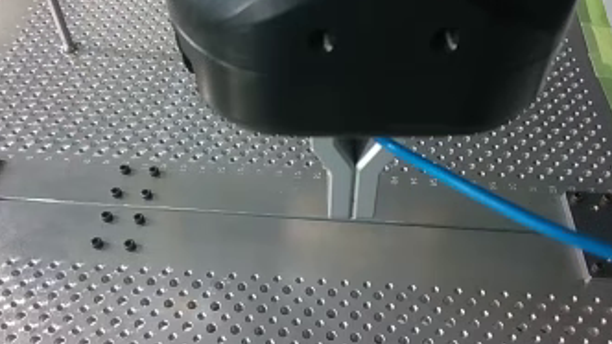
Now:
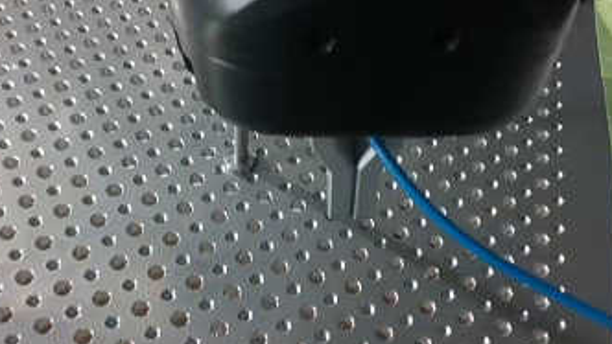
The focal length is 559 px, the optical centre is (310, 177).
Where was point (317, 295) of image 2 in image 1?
out of view
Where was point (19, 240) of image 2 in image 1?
out of view
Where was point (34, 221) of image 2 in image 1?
out of view
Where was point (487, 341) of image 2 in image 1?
out of view
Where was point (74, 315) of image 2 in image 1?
out of view
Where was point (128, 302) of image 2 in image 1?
out of view
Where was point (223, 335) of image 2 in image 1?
out of view
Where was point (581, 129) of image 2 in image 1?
out of view
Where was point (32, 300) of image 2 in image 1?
out of view
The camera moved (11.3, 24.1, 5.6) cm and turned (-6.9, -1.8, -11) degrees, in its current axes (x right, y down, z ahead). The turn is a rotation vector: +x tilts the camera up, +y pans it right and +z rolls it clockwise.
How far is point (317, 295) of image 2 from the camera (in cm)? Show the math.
Match in image 1: out of view, so can't triangulate
Depth by eye ≈ 29.2 cm
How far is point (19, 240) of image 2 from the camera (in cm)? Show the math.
Match in image 1: out of view, so can't triangulate
Depth by eye ≈ 29.0 cm
